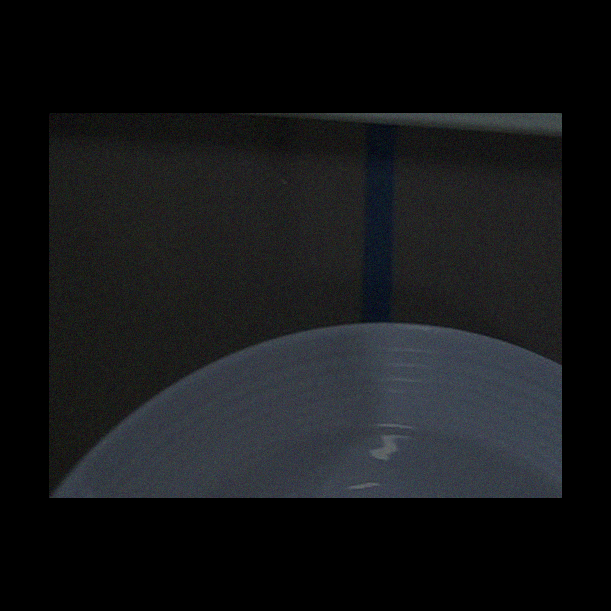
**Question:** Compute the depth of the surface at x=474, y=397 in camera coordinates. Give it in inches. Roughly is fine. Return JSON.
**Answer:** {"answer_in": 8}

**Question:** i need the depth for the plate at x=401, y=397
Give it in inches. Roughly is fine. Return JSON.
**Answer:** {"answer_in": 8}

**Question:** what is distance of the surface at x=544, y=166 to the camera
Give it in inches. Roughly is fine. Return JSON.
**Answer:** {"answer_in": 10}

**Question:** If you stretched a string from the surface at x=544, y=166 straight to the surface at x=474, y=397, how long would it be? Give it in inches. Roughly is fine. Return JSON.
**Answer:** {"answer_in": 3}

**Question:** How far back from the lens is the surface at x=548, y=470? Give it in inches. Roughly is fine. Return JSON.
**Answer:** {"answer_in": 9}

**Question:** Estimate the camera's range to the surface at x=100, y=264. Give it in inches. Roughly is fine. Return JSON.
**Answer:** {"answer_in": 9}

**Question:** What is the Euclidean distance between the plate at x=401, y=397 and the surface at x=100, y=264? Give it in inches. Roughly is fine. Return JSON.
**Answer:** {"answer_in": 4}

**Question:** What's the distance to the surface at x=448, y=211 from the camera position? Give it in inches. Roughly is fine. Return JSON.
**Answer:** {"answer_in": 10}

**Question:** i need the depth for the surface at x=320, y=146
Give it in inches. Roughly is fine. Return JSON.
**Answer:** {"answer_in": 9}

